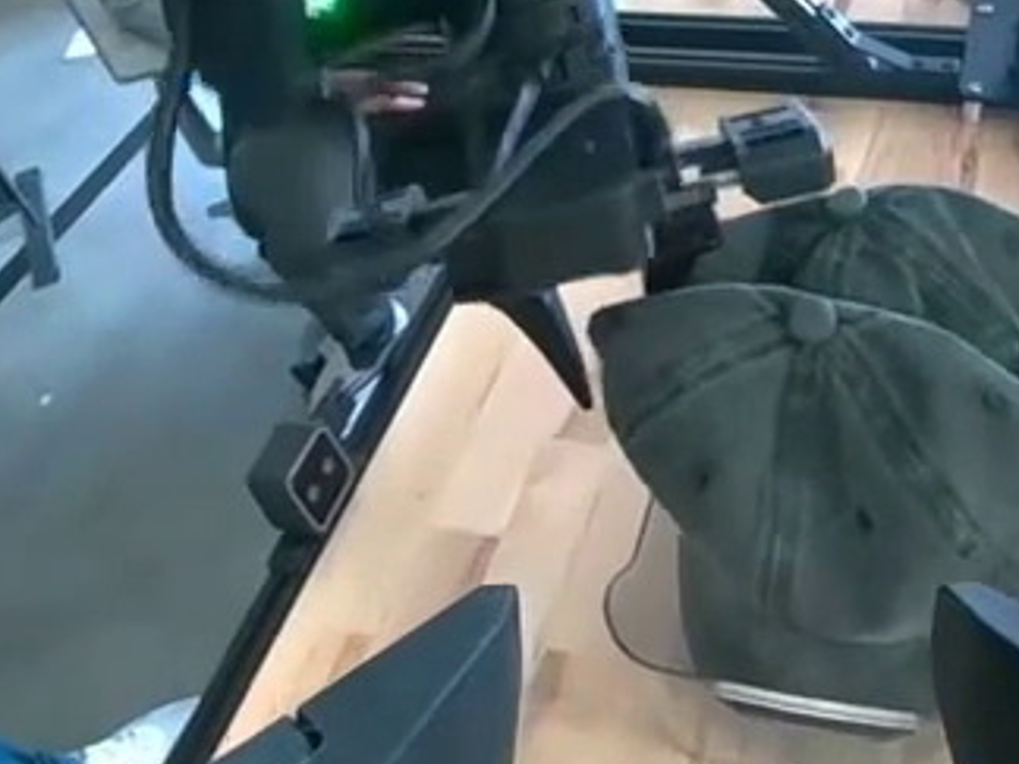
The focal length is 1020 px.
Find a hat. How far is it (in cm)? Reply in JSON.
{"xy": [863, 466], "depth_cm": 32.3}
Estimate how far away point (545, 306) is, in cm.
38.3
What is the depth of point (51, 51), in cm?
284.6
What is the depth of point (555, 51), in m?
0.321
